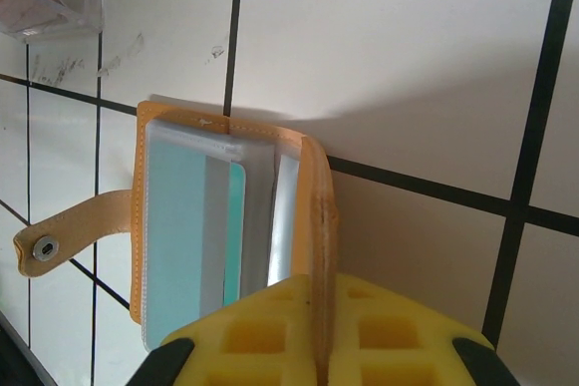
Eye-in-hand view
- I'm curious how wide the strap is. Report lengths in mm. A rough figure will do. Tell me briefly.
- Around 18 mm, I'd say.
- Tell me the distance from the viewpoint to the strap. Report lengths in mm. A rough figure will do. Tell me briefly.
- It's about 156 mm away.
